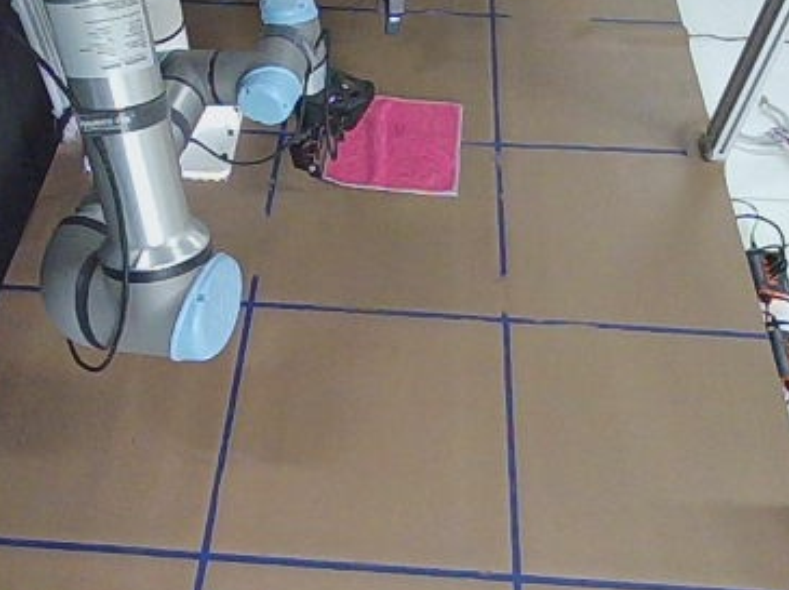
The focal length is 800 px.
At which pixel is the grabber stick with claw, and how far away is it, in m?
(785, 137), 1.628 m
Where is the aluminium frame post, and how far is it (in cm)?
(783, 14), 119.3 cm
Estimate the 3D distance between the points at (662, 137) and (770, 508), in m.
0.73
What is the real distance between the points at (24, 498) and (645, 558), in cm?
81.8
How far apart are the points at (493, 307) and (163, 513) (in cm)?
58.3
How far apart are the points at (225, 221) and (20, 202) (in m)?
0.45
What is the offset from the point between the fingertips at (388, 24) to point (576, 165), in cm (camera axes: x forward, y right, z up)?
-3.8, 33.8, -26.9
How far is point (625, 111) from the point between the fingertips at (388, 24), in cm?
48.1
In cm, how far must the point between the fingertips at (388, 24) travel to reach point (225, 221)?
49.2
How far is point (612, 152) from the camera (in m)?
1.46
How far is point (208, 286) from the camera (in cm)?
80.7
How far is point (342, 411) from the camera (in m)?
1.15
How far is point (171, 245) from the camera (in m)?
0.80
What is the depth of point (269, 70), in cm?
104.9
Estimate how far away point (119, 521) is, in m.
1.05
